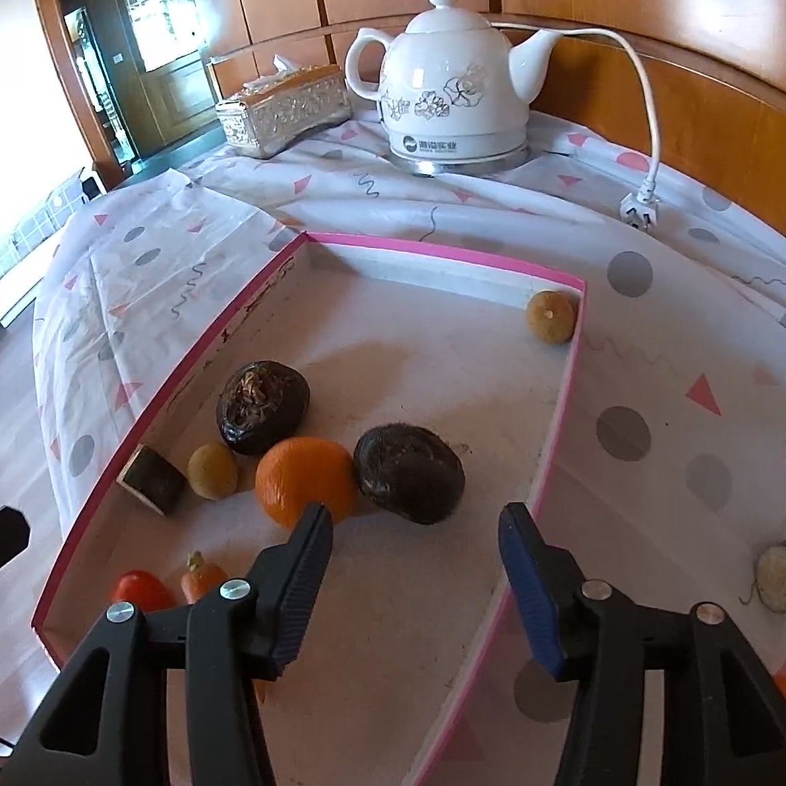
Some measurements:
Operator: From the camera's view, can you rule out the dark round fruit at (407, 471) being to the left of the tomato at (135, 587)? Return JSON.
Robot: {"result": "yes"}
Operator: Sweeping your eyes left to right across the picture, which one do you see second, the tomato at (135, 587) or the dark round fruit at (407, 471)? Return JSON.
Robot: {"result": "the dark round fruit"}
